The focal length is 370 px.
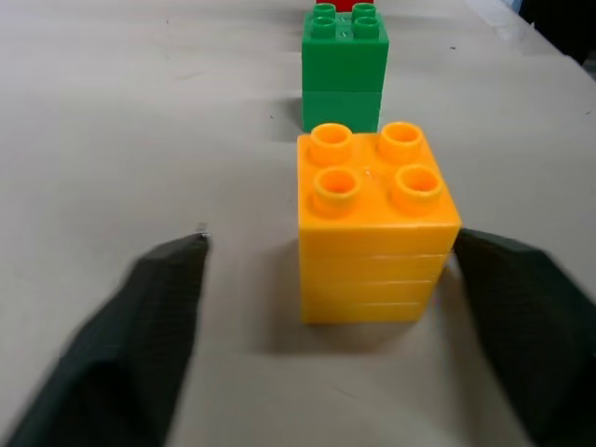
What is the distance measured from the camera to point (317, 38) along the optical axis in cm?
13.7

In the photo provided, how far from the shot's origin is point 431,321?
0.321 feet

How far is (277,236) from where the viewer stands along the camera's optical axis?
11.9 centimetres

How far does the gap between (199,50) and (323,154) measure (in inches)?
6.95

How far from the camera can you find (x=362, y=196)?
0.259ft

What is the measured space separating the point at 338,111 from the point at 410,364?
0.338 ft

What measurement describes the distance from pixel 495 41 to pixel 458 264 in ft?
0.67

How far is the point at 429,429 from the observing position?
0.08 meters

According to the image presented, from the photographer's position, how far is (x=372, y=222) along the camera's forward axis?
0.07 meters

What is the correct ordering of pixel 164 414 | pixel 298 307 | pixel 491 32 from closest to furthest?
pixel 164 414 → pixel 298 307 → pixel 491 32

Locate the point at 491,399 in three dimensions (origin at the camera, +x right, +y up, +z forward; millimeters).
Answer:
(44, -41, 83)

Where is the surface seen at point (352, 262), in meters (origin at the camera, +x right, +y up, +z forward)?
(0.012, -0.008, 0.080)

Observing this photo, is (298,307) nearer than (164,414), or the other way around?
(164,414)

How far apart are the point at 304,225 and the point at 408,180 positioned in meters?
0.03

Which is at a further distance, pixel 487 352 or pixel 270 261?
pixel 270 261

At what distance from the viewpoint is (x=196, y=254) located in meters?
0.09

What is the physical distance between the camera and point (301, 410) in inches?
3.27

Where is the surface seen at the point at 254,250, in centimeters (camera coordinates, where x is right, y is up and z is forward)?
(-1.4, -0.8, 11.5)

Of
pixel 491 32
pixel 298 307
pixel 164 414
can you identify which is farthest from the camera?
pixel 491 32

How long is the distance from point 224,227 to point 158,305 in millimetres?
55

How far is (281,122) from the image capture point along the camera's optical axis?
166mm

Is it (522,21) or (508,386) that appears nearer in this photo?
(508,386)

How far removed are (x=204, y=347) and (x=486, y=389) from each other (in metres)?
0.07
